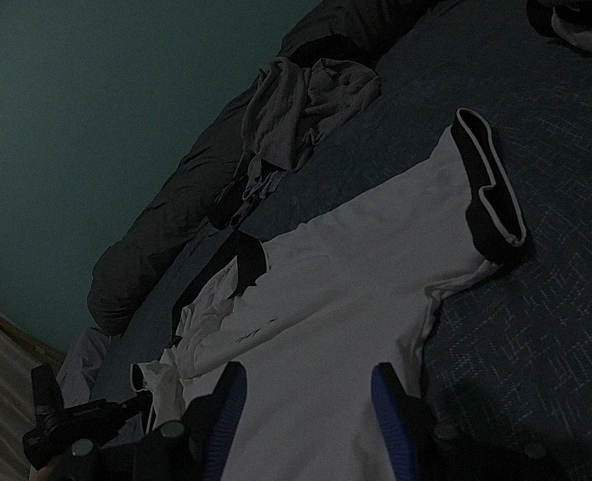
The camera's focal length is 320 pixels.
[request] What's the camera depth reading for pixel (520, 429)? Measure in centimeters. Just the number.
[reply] 8.6
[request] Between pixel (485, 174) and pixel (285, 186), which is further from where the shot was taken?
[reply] pixel (285, 186)
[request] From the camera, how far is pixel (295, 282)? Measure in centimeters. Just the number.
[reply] 29.4
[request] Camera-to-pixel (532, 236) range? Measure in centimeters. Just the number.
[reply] 13.9
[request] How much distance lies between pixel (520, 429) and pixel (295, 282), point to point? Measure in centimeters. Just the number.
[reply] 23.0
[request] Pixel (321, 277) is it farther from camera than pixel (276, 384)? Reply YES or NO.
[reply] YES
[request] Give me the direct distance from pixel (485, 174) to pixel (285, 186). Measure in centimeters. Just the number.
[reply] 42.3
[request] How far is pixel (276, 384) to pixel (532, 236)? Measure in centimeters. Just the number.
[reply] 20.2
